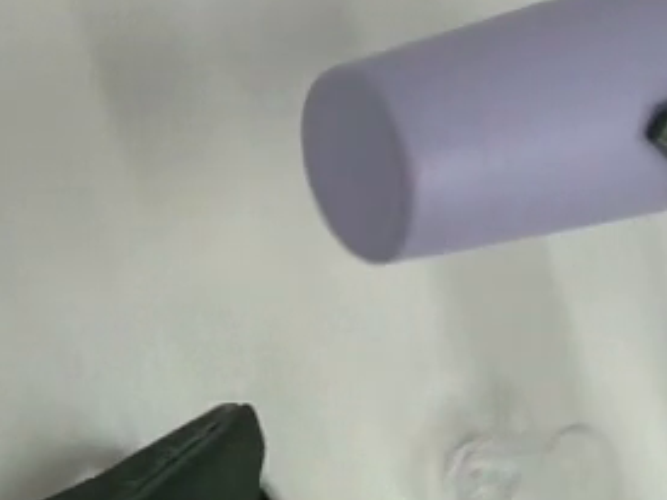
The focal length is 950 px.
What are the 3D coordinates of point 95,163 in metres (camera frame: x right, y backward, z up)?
(-0.094, -0.404, 0.034)

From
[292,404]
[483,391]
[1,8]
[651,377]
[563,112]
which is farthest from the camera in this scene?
[651,377]

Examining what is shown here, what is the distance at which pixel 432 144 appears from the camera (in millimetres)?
273

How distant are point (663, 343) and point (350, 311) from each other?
10.57 inches

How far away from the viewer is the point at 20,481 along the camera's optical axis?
371mm

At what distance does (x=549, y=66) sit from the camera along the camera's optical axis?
0.289 meters

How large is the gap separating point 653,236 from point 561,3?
14.27 inches

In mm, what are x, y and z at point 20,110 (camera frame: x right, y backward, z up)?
(-117, -389, 53)

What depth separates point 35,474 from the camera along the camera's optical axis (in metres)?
0.374

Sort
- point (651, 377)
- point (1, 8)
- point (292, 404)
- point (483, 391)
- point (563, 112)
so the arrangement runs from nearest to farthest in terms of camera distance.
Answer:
1. point (563, 112)
2. point (1, 8)
3. point (292, 404)
4. point (483, 391)
5. point (651, 377)

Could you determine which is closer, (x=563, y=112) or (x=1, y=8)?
(x=563, y=112)

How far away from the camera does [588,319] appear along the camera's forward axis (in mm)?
580

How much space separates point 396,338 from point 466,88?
0.225 m

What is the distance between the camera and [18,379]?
37.6cm

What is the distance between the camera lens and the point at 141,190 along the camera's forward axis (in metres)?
0.414

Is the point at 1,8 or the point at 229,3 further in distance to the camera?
the point at 229,3

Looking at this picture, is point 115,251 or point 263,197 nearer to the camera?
point 115,251

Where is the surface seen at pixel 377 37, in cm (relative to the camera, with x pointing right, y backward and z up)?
(2.4, -50.2, 11.0)

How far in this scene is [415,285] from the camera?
49.8cm

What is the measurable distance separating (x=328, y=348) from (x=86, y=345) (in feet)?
0.383

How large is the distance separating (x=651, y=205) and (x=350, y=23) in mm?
223

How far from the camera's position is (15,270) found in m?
0.380

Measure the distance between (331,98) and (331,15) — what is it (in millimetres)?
207
